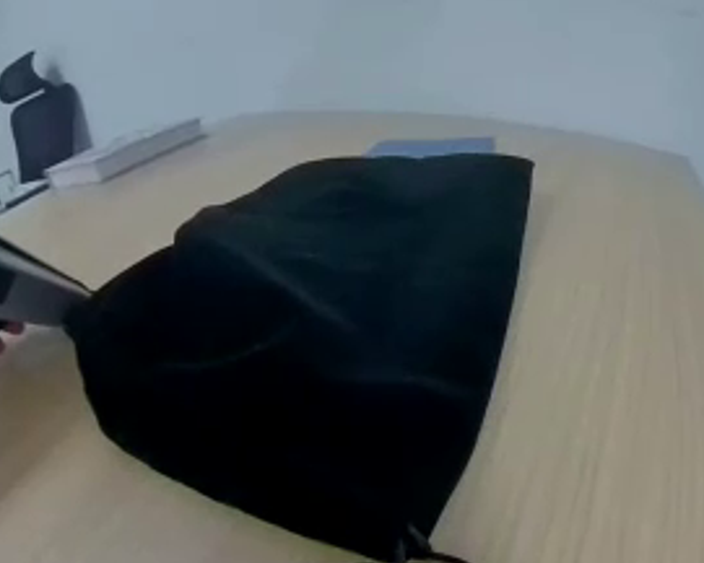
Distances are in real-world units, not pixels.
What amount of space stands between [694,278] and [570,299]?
0.115 meters

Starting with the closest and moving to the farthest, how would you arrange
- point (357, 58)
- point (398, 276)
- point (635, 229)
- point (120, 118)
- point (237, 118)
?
point (398, 276) < point (635, 229) < point (357, 58) < point (237, 118) < point (120, 118)

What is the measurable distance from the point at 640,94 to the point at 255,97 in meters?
0.830

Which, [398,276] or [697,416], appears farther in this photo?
[398,276]

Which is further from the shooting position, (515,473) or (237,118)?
(237,118)

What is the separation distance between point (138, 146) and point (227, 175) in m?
0.266

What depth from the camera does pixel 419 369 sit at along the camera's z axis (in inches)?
6.30

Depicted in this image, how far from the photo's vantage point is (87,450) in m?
0.156

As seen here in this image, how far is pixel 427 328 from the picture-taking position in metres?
0.183

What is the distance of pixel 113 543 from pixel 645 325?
10.88 inches

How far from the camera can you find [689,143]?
1.671 ft

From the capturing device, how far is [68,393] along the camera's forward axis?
0.191 metres

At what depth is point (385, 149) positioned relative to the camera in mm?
490

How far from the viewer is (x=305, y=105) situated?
2.950ft

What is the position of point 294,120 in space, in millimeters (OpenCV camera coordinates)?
(-117, -327, 794)

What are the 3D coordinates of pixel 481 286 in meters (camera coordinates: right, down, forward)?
(0.071, 0.001, 0.210)

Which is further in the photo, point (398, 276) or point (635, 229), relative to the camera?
point (635, 229)

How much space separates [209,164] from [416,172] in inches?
13.49

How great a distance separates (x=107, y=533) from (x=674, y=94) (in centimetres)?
81.5

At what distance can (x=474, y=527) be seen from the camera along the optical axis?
0.351 feet

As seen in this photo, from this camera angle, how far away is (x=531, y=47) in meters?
0.599

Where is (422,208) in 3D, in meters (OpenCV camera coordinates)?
(0.050, -0.054, 0.287)

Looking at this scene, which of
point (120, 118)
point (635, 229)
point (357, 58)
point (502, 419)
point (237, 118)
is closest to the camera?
point (502, 419)
